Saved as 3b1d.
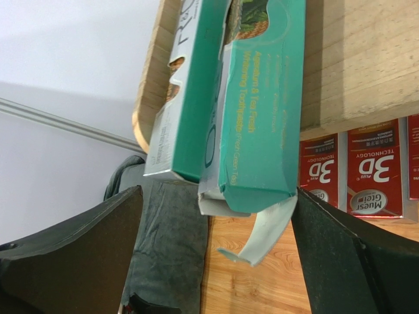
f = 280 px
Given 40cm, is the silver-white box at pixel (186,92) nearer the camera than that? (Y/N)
Y.
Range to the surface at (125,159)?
The surface at (125,159) sits about 104.4cm away.
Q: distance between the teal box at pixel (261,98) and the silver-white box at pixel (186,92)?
About 8.3cm.
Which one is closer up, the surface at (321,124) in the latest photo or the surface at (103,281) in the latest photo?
The surface at (103,281) in the latest photo is in front.
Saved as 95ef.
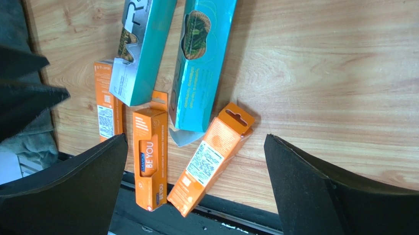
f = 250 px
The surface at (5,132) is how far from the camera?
Its depth is about 22.4cm.
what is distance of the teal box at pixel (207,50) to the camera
Depth: 25.3cm.
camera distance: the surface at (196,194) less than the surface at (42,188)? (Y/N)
N.
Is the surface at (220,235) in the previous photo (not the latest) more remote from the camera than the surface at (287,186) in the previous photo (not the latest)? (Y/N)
Y.
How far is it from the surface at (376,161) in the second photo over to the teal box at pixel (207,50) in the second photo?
I'd say 19.6cm.
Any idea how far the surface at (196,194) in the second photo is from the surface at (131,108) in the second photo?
About 17.5cm, straight-line.
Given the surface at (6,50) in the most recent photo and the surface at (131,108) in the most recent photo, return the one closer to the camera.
Going with the surface at (6,50) in the most recent photo.
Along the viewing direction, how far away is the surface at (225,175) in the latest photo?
I'd estimate 33.4cm.
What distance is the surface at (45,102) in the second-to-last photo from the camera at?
Estimated at 81.8cm.
